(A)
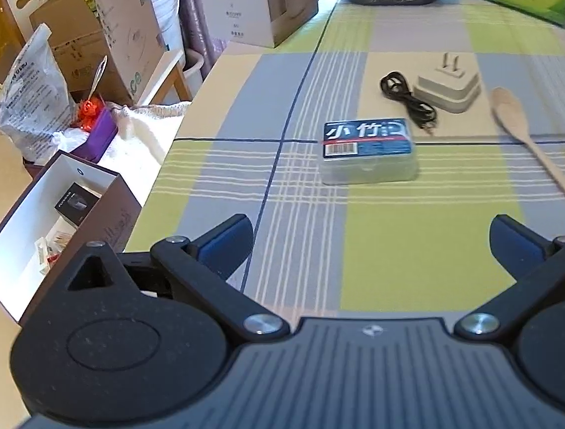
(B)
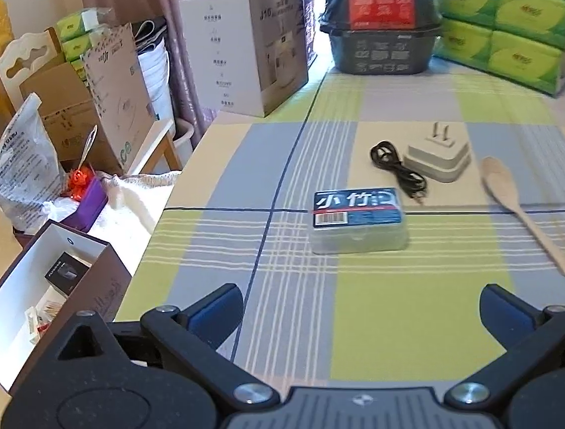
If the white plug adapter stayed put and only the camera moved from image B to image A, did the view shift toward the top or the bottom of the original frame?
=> the bottom
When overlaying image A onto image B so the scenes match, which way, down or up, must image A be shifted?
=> down
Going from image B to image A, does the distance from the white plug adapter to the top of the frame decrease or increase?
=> decrease
